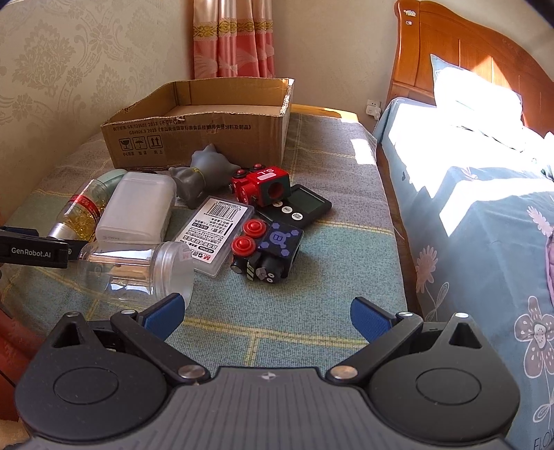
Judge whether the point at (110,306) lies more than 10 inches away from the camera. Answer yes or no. no
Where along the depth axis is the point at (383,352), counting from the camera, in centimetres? Estimated at 6.3 centimetres.
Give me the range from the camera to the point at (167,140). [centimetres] Approximately 29.8 centimetres.
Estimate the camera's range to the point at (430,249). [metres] The camera is 0.657 metres from the point at (430,249).
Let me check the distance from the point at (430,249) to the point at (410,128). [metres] About 0.566 metres.
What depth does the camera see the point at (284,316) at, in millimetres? Depth: 194 millimetres.
